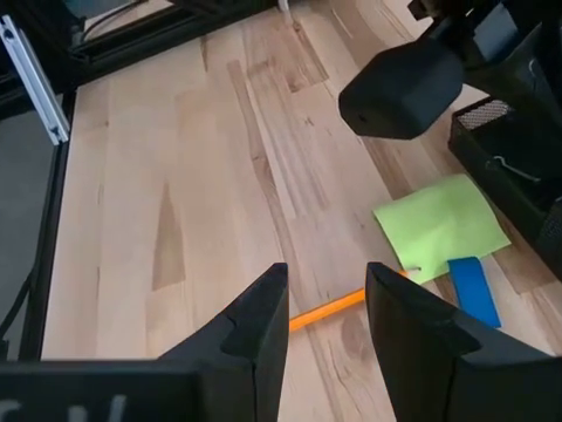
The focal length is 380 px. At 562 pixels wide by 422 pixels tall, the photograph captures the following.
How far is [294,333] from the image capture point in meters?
0.27

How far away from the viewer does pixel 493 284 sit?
247 mm

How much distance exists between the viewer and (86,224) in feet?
1.27

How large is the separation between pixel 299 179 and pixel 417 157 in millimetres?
103

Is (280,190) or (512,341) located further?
(280,190)

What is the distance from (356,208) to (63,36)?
0.47 meters

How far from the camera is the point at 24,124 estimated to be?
0.53m

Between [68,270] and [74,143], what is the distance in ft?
0.59

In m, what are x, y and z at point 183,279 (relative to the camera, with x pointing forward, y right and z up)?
(0.319, -0.081, -0.057)

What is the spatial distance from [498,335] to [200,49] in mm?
516

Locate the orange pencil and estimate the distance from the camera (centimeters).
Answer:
(324, 310), 26.0 centimeters

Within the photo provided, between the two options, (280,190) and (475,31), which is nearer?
(475,31)

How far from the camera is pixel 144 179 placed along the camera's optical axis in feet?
1.31

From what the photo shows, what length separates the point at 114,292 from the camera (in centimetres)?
33.2

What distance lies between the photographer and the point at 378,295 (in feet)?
0.29

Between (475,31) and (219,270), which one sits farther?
(219,270)

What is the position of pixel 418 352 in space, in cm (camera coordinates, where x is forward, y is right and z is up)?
(6.9, 2.6, -2.6)

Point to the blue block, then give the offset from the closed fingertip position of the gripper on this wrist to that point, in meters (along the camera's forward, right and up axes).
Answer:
[475, 291], offset (0.133, 0.112, -0.033)

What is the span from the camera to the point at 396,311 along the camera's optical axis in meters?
0.08
